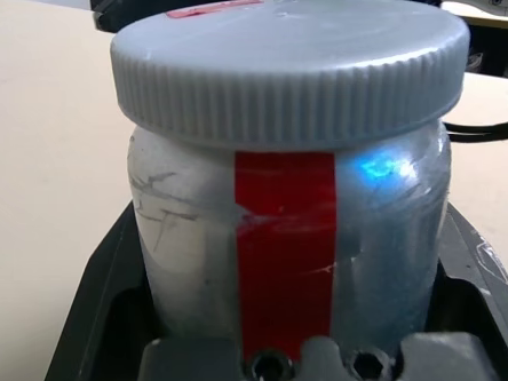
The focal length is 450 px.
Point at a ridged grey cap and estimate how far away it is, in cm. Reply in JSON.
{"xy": [287, 65], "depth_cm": 5.7}
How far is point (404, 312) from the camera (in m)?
0.07
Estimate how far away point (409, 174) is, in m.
0.07
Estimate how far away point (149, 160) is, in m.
0.07
